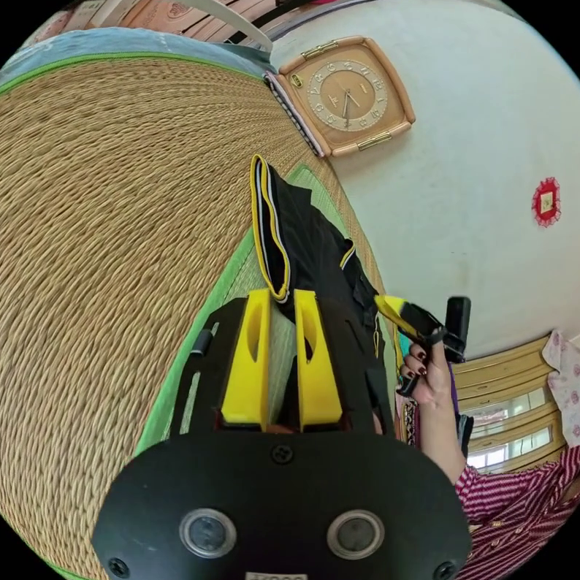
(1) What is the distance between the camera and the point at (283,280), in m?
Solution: 0.297 meters
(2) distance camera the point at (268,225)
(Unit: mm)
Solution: 335 millimeters
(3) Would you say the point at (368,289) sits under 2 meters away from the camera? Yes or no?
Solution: yes
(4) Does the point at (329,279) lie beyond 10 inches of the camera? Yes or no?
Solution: yes
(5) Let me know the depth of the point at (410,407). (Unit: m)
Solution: 1.063 meters
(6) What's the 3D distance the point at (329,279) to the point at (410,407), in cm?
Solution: 114.9 centimeters
